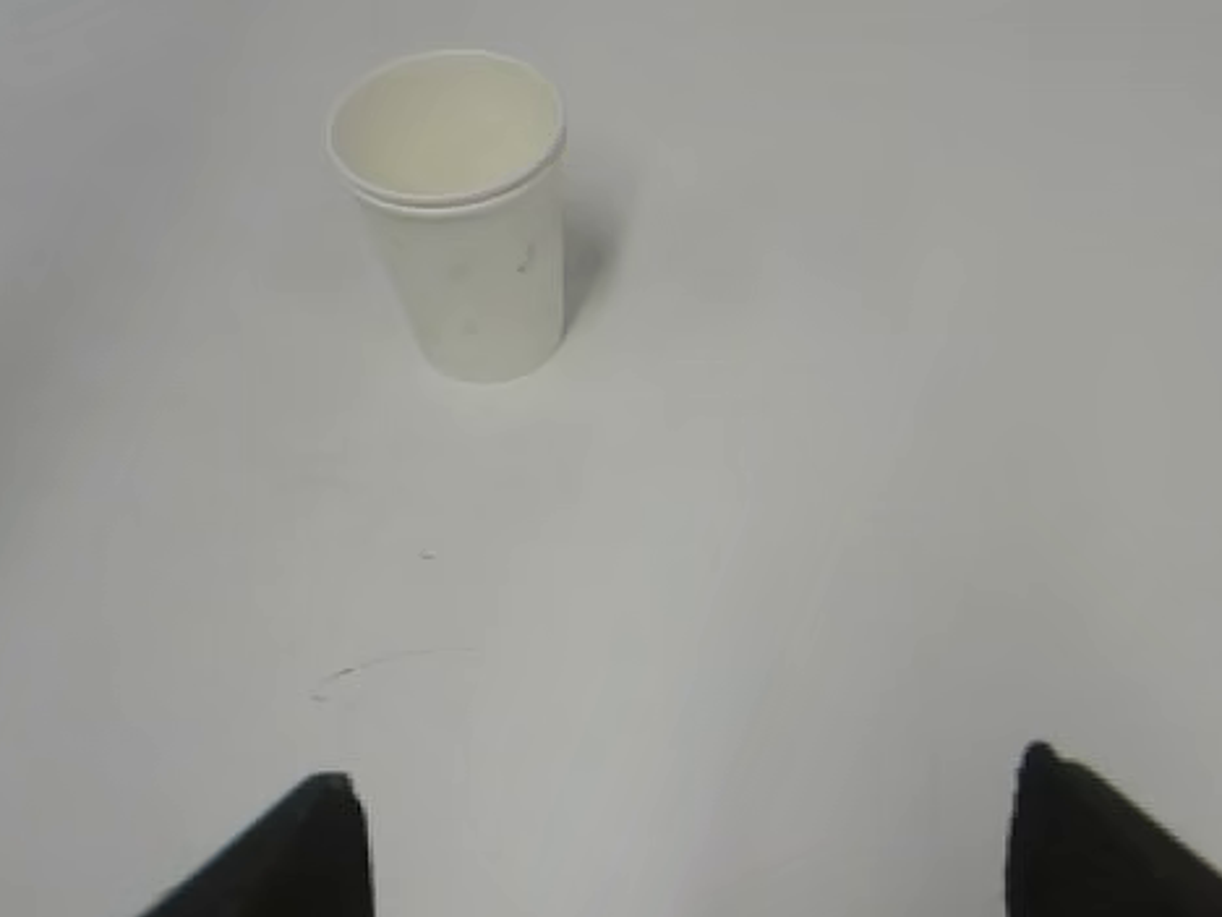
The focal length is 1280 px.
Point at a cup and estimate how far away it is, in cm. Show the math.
Pixel: (458, 218)
Endpoints: (379, 255), (557, 171)
Span in pixels = √((557 − 379)² + (255 − 171)²) = 197 px
Physical span ≈ 6.2 cm
Depth = focal length × physical span ÷ span in pixels = 1280 × 6.2 ÷ 197 = 40.3 cm
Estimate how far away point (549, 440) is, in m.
0.441
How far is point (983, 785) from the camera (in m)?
0.368
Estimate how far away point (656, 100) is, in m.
0.548
